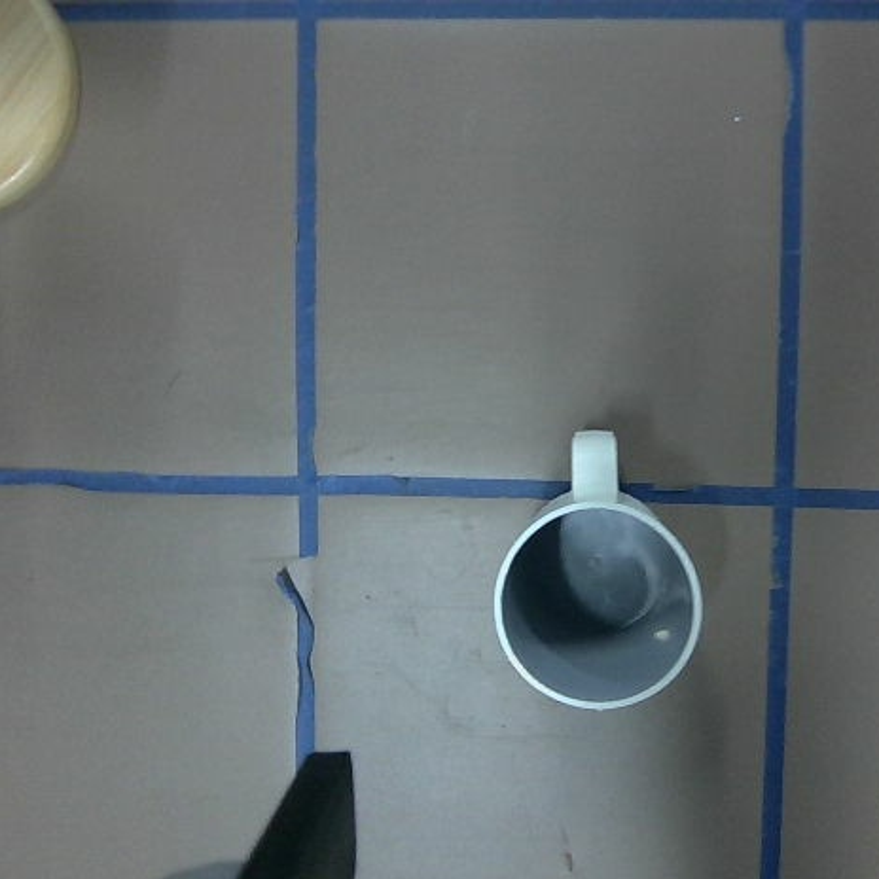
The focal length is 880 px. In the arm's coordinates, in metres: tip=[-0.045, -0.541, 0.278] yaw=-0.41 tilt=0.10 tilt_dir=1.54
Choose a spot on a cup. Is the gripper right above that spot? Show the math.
Cup: at (599, 591)
Going straight down, the gripper lands at: (596, 558)
Error right in the picture ≈ 0.001 m
Error up in the picture ≈ -0.017 m
Picture right, in the arm's axes = (cos(yaw), sin(yaw)) = (cos(-0.41), sin(-0.41)) = (0.917, -0.399)
Picture up, in the arm's axes = (-sin(yaw), cos(yaw)) = (0.399, 0.917)
Move = error right × picture right + error up × picture up = 0.001 × (0.917, -0.399) + (-0.017) × (0.399, 0.917) = (-0.006, -0.016) m
Target = tip + move = (-0.045, -0.541) + (-0.006, -0.016) = (-0.051, -0.557) m
Length of the move = √((-0.006)² + (-0.016)²) = 0.017 m
Lined up (within 0.02 m)? 0.017 < 0.02, so yes
